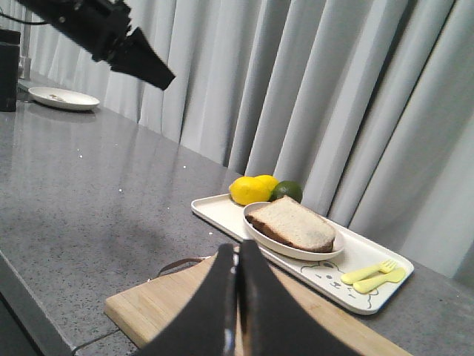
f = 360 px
Input: Nearer to camera: the round white plate at [52, 96], or the bread?
Output: The nearer one is the bread.
Input: Would the bread make it through a 29 centimetres-wide passage?
Output: Yes
Input: distance the bread at [284, 220] and the round white plate at [52, 96]
Output: Straight line: 105.1 centimetres.
